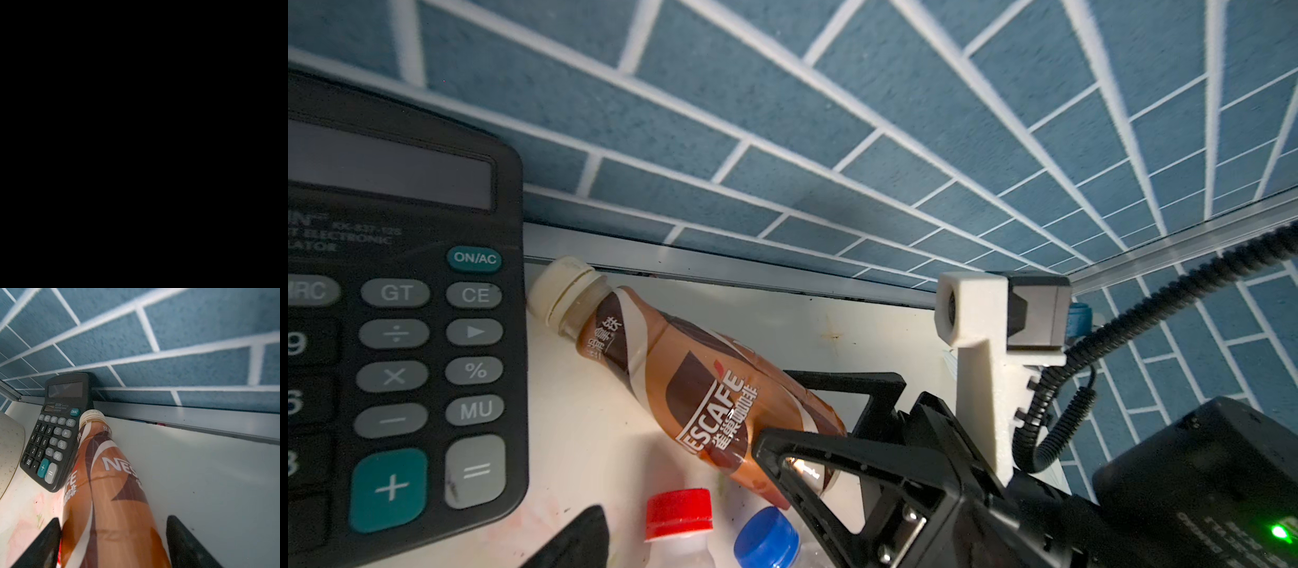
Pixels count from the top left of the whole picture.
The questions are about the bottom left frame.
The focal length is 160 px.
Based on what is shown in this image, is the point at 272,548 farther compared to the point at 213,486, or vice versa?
the point at 213,486

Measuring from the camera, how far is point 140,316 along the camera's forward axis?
11.6cm

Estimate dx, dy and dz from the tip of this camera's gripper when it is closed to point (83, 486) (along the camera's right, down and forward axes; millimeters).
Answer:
(-17, -21, 1)

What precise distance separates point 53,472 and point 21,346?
18.6cm

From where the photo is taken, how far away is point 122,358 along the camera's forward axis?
0.527 feet

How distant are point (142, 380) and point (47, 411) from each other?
16.4 centimetres

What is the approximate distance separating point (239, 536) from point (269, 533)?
0.047 feet

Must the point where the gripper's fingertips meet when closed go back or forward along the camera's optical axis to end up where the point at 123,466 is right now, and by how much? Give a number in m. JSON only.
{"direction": "forward", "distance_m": 0.018}

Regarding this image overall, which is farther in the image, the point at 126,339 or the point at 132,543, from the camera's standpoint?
the point at 126,339

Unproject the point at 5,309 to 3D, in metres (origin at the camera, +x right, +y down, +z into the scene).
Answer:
(-0.152, -0.126, 0.159)

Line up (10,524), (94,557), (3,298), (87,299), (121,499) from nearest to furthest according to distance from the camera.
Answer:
(94,557) < (121,499) < (87,299) < (3,298) < (10,524)

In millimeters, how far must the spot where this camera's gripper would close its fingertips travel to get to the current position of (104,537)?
21

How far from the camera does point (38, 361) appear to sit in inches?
9.14

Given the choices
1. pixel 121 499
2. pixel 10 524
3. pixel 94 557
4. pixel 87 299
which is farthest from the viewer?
pixel 10 524

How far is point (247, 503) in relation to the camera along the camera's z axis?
0.359ft

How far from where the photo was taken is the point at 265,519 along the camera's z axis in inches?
4.05

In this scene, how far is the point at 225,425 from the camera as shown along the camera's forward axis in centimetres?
15.6

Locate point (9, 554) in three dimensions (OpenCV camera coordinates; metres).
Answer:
(-0.160, 0.146, 0.162)

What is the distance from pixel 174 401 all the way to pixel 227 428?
0.059 metres

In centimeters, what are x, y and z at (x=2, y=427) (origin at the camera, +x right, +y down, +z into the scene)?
(-24.6, -0.1, 24.3)

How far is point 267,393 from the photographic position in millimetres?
138

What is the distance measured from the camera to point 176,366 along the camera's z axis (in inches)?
5.75

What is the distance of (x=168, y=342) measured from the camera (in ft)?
0.419

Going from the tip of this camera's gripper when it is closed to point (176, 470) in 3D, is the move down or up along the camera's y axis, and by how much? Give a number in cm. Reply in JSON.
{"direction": "up", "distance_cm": 2.1}

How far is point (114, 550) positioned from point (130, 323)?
0.138 metres

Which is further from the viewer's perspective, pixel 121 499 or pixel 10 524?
pixel 10 524

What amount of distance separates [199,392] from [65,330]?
14.5cm
